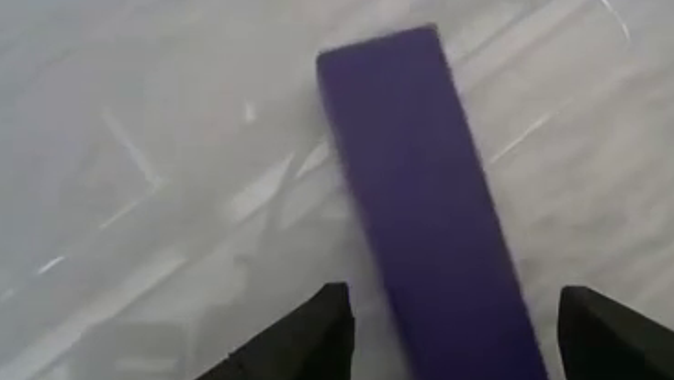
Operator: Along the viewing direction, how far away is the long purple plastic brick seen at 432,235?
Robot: The long purple plastic brick seen at 432,235 has a depth from the camera of 0.112 meters.
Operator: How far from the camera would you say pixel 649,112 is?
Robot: The distance from the camera to pixel 649,112 is 0.133 meters.
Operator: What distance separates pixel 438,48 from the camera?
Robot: Pixel 438,48 has a depth from the camera of 0.117 meters.
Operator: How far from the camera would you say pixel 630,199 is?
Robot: Pixel 630,199 is at a depth of 0.130 meters.
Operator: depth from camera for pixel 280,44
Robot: Pixel 280,44 has a depth from the camera of 0.133 meters.
